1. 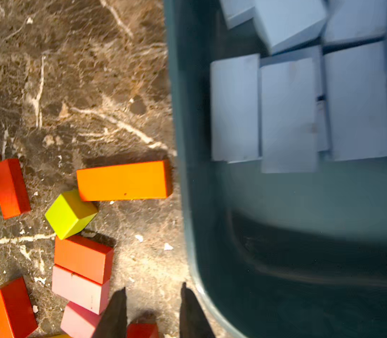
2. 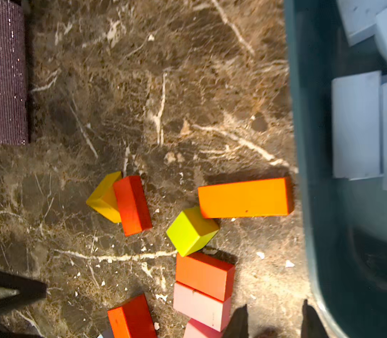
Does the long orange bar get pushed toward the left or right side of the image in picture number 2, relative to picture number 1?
right
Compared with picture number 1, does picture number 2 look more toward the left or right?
left
